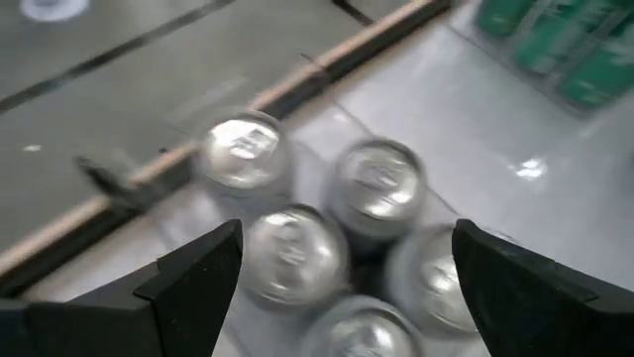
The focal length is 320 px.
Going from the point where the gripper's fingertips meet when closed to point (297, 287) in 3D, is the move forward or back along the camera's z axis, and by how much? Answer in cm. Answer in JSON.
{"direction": "forward", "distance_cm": 6.0}

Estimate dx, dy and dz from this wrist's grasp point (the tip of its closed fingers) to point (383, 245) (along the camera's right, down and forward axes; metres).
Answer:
(0.032, 0.022, 0.100)

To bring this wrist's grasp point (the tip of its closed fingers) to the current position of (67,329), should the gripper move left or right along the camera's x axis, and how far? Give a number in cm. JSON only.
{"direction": "left", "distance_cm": 4.3}

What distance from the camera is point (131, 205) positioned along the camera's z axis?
0.998ft

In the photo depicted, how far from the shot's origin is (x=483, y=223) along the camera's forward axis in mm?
326

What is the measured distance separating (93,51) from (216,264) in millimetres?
1930

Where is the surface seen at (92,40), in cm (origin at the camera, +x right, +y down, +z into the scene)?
(-113.1, -70.5, 158.3)

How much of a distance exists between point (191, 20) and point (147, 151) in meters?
0.796

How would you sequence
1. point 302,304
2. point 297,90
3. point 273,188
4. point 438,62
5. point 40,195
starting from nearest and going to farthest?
point 302,304
point 273,188
point 297,90
point 438,62
point 40,195

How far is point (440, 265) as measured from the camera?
0.573 feet

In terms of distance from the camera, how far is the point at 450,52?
17.01 inches

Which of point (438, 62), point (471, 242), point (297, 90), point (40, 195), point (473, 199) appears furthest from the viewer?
point (40, 195)

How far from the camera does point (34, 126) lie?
1.351 meters

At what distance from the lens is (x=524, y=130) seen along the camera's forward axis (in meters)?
0.379

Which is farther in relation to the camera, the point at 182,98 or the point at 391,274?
the point at 182,98

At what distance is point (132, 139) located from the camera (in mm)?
1348

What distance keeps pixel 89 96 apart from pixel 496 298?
177.5 centimetres

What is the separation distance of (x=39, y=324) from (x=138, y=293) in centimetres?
2.3

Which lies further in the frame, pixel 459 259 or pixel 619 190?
pixel 619 190

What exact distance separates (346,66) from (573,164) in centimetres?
28.6

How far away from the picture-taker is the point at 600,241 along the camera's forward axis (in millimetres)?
323

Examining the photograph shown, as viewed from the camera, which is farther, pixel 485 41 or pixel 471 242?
pixel 485 41

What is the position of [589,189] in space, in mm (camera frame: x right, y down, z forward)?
(297, 9, 348)

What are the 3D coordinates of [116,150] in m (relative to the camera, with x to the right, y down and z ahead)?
(-0.843, -0.130, 1.322)

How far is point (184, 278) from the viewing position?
0.227 ft

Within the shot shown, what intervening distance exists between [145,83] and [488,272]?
5.592 feet

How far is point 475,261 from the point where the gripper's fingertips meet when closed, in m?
0.039
